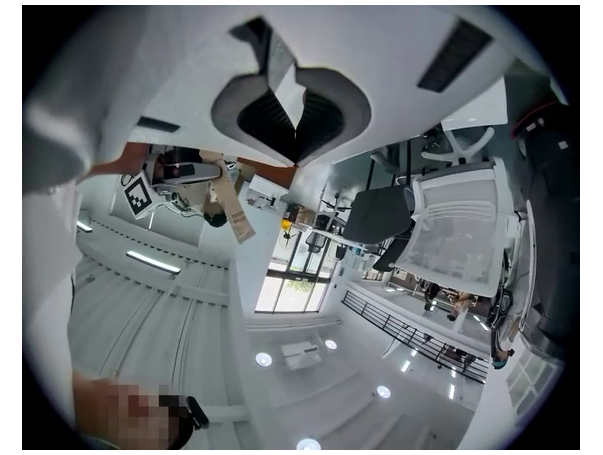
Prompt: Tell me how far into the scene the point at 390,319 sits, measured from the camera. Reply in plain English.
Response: I'd say 3.84 m.

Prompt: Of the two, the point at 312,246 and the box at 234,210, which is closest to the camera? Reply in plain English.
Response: It looks like the box at 234,210 is nearer.

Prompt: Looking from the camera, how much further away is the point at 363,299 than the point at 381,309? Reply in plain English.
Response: 0.81 m behind.

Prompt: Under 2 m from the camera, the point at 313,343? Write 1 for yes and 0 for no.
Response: 0

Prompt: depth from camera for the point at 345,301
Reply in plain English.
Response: I'd estimate 5.82 m.

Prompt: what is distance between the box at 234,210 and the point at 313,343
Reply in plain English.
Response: That's roughly 6.56 m.

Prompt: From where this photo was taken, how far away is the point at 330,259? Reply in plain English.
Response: Looks like 5.57 m.

